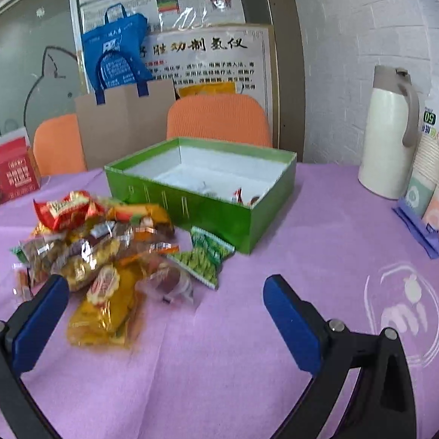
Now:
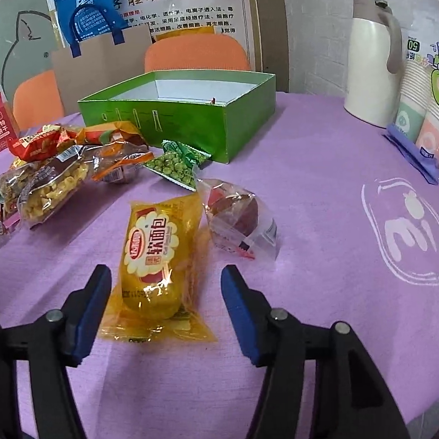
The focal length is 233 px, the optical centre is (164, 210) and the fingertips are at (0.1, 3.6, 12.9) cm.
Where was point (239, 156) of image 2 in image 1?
[259, 247]
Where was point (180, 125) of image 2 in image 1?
[207, 216]
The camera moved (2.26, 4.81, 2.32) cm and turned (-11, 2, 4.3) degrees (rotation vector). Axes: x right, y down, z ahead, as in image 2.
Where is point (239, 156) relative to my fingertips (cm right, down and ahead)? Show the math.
Same point in image 1: (259, 247)
Lens distortion: too large to triangulate
Depth ≈ 25.9 cm
Right of the camera ≈ 8.9 cm
Down from the camera ≈ -6.3 cm
From the fingertips = (right, down, depth) - fingertips = (8.9, -6.3, 25.9) - (0.1, 3.6, 12.9) = (8.8, -9.9, 13.0) cm
Between the fingers? no
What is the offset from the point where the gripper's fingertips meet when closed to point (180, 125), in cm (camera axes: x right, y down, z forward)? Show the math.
Same point in image 1: (207, 216)
Lens distortion: too large to triangulate
Depth ≈ 25.6 cm
Right of the camera ≈ 1.9 cm
Down from the camera ≈ -9.8 cm
From the fingertips = (right, down, depth) - fingertips = (1.9, -9.8, 25.6) - (0.1, 3.6, 12.9) = (1.8, -13.4, 12.7) cm
Between the fingers? no
